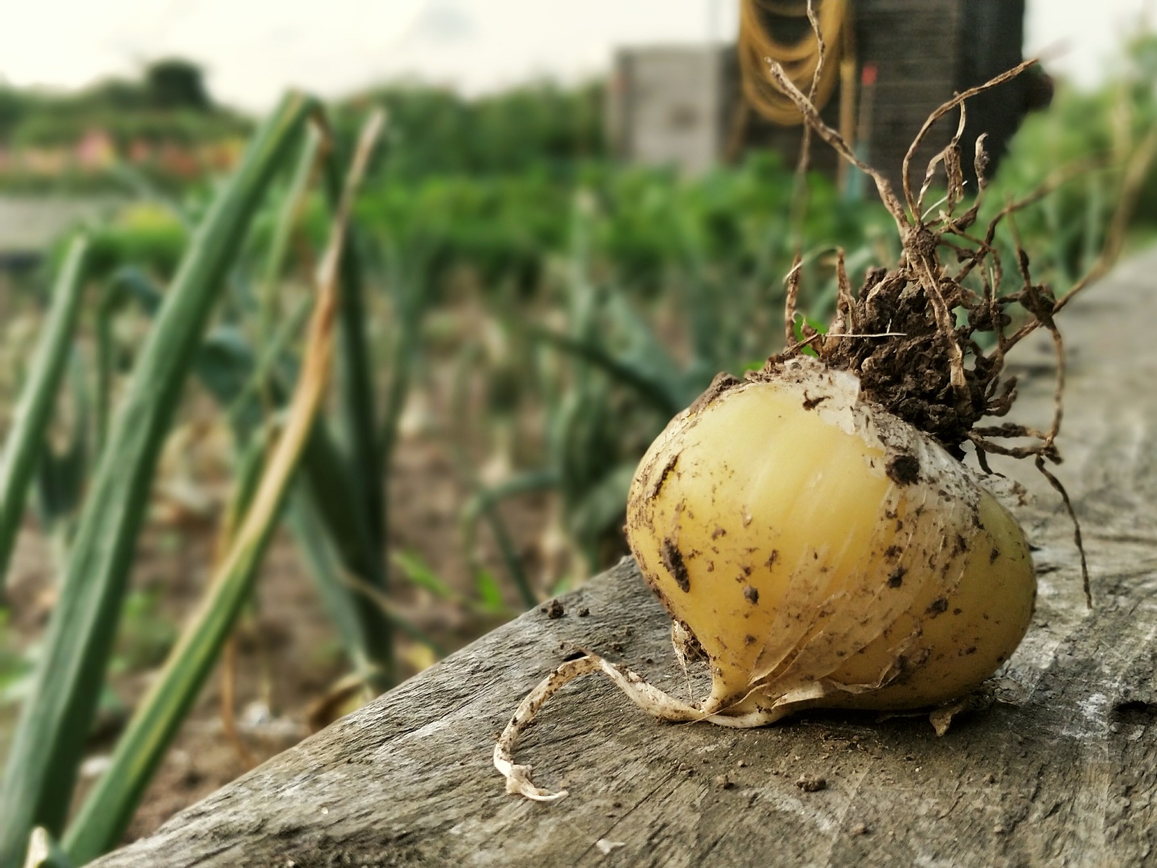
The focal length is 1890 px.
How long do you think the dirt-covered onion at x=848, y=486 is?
16.0 centimetres

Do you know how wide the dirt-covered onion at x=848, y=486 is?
8.0 centimetres

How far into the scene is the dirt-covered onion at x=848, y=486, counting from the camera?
33.5 centimetres

